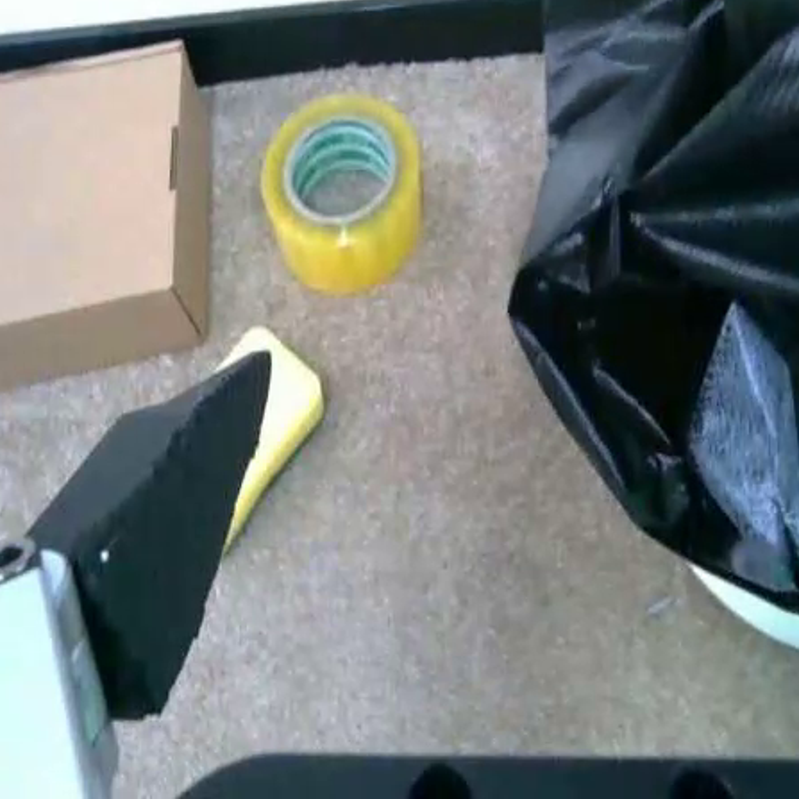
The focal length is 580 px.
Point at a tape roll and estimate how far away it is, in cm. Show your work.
Pixel: (342, 252)
Endpoints: (261, 193), (420, 193)
Apparent size = 420 - 261 = 159 px
Actual size ≈ 12.1 cm
Depth = focal length * actual size / apparent size = 580 * 12.1 / 159 = 44.1 cm
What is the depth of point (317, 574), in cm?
37.3
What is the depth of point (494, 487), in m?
0.393
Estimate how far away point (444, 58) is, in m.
0.538
